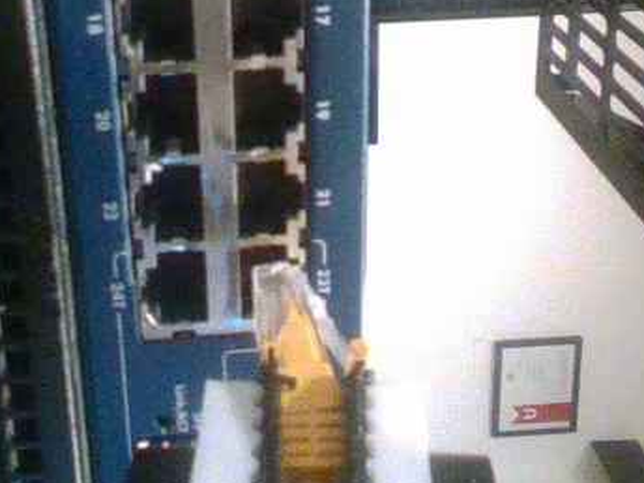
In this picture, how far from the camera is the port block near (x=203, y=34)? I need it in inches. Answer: 6.1 in
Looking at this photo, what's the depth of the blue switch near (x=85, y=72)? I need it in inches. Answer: 6.1 in
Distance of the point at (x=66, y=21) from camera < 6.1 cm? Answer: no
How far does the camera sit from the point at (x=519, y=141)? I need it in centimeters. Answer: 386.4 cm
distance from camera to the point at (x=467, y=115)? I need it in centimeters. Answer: 379.5 cm
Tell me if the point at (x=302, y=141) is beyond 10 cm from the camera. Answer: yes
